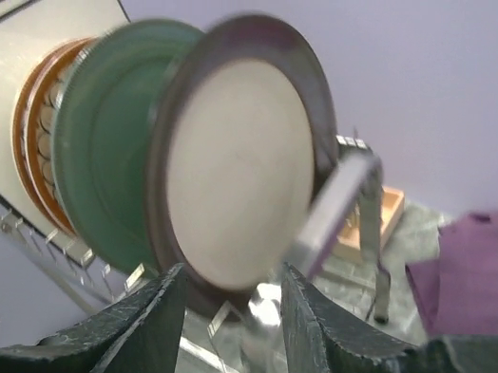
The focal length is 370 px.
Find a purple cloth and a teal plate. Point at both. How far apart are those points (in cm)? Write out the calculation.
Purple cloth: at (481, 289), depth ≈ 58.2 cm
Teal plate: at (118, 78), depth ≈ 27.8 cm
Offset in the image plane ≈ 51.2 cm
Depth offset = 58.2 - 27.8 = 30.4 cm
Distance = √(offset in the image plane² + depth offset²) = √(51.2² + 30.4²) = 59.5 cm
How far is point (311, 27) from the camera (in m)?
0.678
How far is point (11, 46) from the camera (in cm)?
31.3
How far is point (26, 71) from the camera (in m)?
0.323
